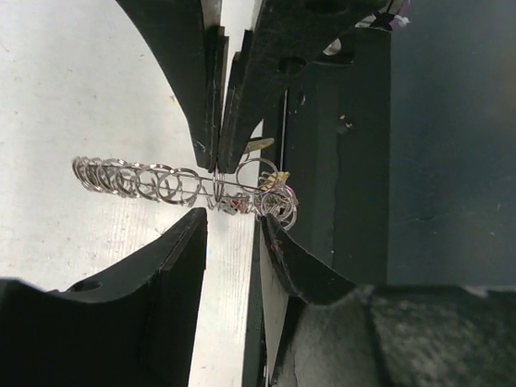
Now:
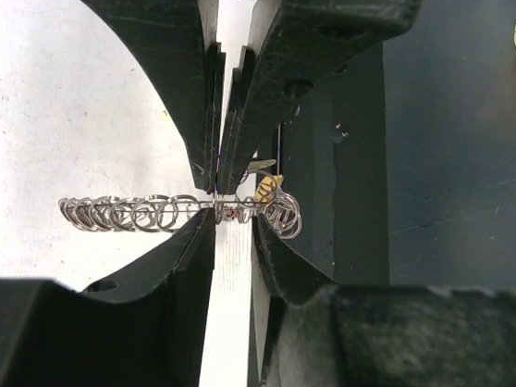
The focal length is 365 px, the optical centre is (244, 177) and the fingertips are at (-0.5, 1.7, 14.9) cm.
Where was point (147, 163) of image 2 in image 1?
[154, 147]
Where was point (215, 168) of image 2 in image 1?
[217, 147]
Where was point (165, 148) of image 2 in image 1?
[172, 133]
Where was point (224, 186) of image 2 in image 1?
[224, 164]
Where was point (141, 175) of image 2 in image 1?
[147, 158]
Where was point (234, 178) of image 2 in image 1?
[234, 156]
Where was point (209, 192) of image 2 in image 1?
[210, 171]
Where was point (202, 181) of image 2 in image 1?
[203, 160]
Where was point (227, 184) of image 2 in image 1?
[227, 162]
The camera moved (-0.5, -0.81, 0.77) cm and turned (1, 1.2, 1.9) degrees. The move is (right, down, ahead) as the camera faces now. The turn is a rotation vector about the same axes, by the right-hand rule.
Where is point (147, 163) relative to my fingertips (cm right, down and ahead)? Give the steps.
Same point in image 1: (154, 147)
Lens distortion: small
Corrected for the turn = (154, 147) rotated by (-1, -1.2, -1.9) degrees = (145, 156)
Parallax in y = 156 - 163 = -7 px, too small to triangulate
Depth by eye ≈ 39.4 cm
Right of the camera = (x - centre x) · depth / focal length = (147 - 244) · 39.4 / 365 = -10.5 cm
Down from the camera = (y - centre y) · depth / focal length = (163 - 177) · 39.4 / 365 = -1.5 cm
Offset = (right, down, depth) - fingertips = (-10.5, -1.5, 39.4) - (-0.5, 1.7, 14.9) = (-10.0, -3.2, 24.5) cm
Would closing now pinch that exact spot? no
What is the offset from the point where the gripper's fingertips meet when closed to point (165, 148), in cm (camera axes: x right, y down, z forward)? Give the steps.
Same point in image 1: (172, 133)
Lens distortion: small
Corrected for the turn = (172, 133) rotated by (-1, -1.2, -1.9) degrees = (163, 142)
Parallax in y = 142 - 148 = -6 px, too small to triangulate
Depth by eye ≈ 40.1 cm
Right of the camera = (x - centre x) · depth / focal length = (165 - 244) · 40.1 / 365 = -8.7 cm
Down from the camera = (y - centre y) · depth / focal length = (148 - 177) · 40.1 / 365 = -3.2 cm
Offset = (right, down, depth) - fingertips = (-8.7, -3.2, 40.1) - (-0.5, 1.7, 14.9) = (-8.2, -4.9, 25.2) cm
Would closing now pinch that exact spot? no
